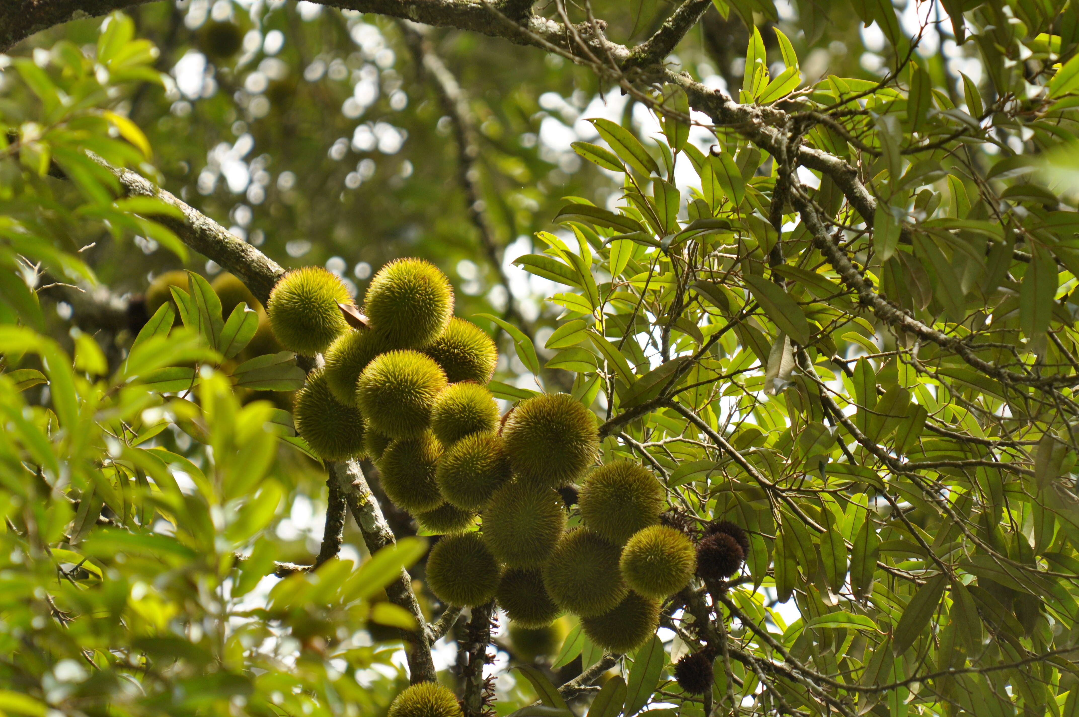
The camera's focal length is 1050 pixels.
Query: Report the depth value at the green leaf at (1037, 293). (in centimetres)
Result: 100.2 cm or so.
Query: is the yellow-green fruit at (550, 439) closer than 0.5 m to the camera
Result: no
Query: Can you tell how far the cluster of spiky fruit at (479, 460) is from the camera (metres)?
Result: 1.139 m or so.
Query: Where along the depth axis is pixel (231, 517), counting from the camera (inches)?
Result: Somewhere near 29.1 in.
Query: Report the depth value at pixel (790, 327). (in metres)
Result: It's about 1.086 m away.
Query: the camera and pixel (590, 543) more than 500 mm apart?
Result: yes
